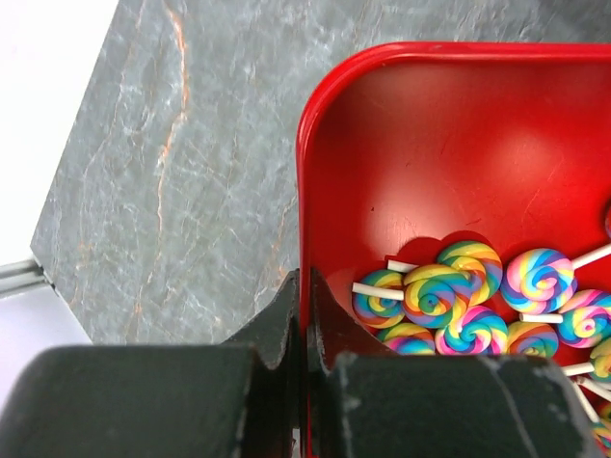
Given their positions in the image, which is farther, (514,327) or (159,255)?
(159,255)

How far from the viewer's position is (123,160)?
0.35 meters

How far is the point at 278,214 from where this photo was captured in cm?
27.1

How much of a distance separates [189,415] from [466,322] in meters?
0.15

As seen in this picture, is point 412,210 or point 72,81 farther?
point 72,81

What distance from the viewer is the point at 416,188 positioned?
0.487ft

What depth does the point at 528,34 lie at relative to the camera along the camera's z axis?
180 millimetres

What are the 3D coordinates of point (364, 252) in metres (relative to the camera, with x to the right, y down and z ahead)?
(0.025, 0.010, 0.157)

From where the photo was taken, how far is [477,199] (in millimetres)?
148

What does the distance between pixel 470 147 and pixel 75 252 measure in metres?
0.42

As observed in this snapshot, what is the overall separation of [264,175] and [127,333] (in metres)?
0.24

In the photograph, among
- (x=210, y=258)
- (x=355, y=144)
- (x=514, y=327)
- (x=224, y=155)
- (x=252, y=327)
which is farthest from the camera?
(x=210, y=258)

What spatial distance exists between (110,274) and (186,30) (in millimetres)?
247

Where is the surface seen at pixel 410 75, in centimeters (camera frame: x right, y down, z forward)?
(3.6, -5.3, 12.9)

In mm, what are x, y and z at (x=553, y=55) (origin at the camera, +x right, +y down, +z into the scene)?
(64, -44, 95)

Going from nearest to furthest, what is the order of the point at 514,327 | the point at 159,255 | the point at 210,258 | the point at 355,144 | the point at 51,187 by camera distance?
1. the point at 355,144
2. the point at 514,327
3. the point at 210,258
4. the point at 159,255
5. the point at 51,187

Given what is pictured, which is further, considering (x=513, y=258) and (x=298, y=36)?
(x=298, y=36)

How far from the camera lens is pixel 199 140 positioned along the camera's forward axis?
0.30 m

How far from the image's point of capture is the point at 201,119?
11.51 inches

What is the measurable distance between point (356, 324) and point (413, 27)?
182mm

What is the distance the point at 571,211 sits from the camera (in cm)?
14.8

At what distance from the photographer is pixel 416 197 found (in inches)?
5.91

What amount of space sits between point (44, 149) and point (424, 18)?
385 mm
